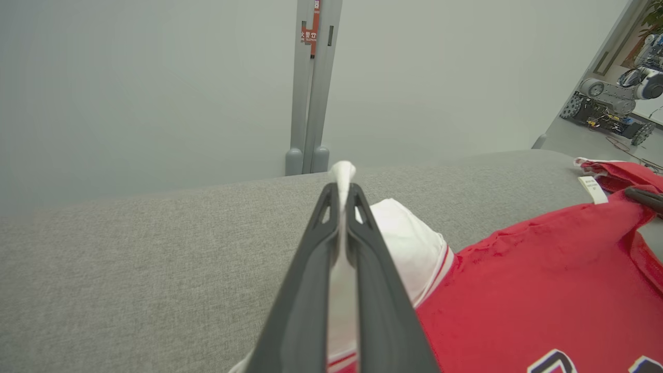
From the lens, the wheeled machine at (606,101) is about 1.95 meters away.
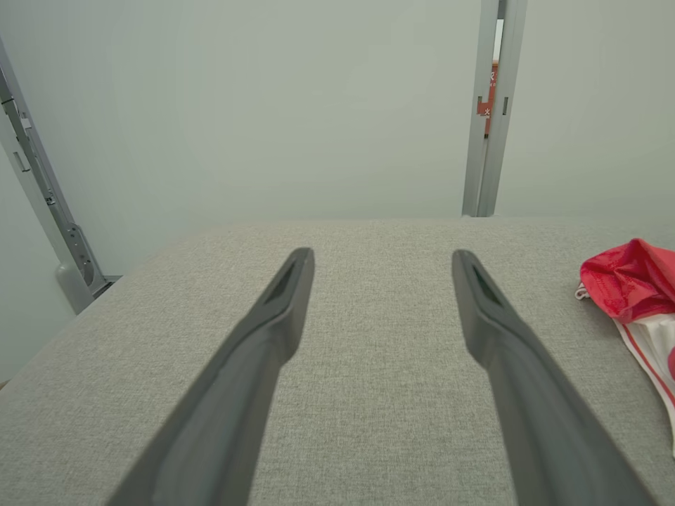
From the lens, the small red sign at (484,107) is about 0.66 meters away.
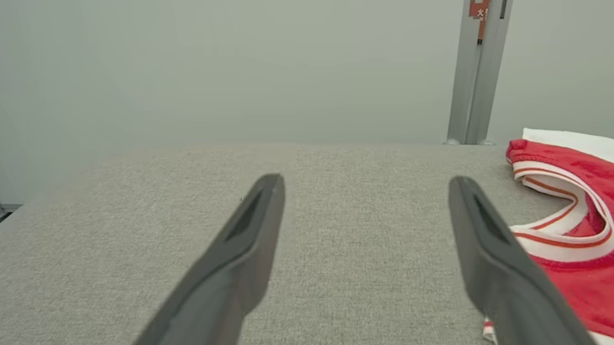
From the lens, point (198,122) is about 0.81 meters away.
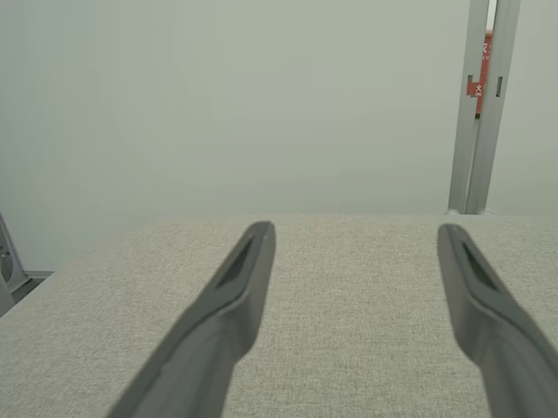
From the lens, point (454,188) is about 0.76 meters away.
